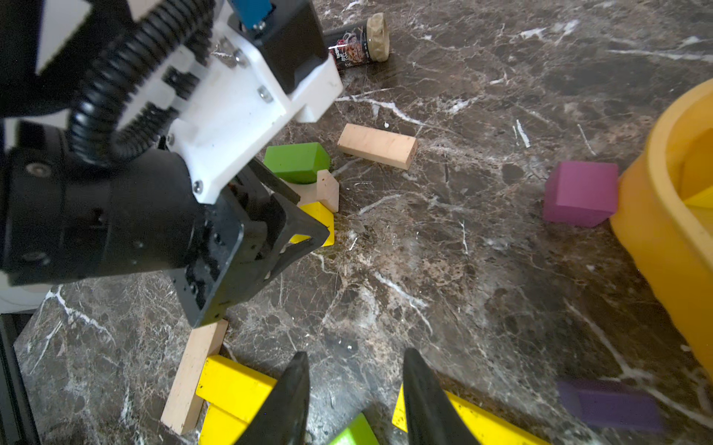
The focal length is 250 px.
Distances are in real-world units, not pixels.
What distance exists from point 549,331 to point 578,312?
0.85 inches

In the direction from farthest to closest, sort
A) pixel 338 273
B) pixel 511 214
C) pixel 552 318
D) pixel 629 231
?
pixel 338 273 > pixel 511 214 > pixel 552 318 > pixel 629 231

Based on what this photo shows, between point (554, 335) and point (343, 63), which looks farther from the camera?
point (343, 63)

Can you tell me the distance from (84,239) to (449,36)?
0.32 meters

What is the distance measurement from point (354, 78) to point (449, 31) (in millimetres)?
109

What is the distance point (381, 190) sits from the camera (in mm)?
235

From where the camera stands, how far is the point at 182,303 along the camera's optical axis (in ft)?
0.43

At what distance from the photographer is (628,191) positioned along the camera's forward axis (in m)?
0.14

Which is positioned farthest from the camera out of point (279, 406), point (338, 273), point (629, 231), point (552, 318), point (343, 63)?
point (343, 63)

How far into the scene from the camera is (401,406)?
0.17 metres

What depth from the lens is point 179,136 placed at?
4.89 inches

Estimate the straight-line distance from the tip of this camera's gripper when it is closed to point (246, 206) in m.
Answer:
0.09

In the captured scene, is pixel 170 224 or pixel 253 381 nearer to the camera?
pixel 170 224

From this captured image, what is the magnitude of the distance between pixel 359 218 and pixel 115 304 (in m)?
0.33

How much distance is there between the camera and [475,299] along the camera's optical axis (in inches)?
7.21

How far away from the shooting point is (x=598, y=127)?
0.19m

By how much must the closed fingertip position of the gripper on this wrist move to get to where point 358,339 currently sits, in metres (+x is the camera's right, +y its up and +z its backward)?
(0.003, -0.039, -0.107)

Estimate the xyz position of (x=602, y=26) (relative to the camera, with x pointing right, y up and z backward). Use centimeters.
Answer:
(21.0, 15.3, -21.1)

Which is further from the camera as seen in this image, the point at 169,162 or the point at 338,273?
the point at 338,273

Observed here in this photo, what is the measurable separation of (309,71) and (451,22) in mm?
233

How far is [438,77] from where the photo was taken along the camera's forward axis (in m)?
0.25

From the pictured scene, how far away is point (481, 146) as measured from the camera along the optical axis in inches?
8.48

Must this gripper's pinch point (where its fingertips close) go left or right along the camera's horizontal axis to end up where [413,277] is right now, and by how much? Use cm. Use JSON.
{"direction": "right", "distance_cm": 4.7}

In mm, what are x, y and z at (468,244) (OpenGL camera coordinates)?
(89, -18, -196)

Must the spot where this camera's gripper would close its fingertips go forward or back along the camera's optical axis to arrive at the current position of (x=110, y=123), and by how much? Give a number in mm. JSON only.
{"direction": "back", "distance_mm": 21}

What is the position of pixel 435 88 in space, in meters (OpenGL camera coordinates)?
(0.080, 0.122, -0.248)

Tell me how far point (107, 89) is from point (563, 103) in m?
0.28
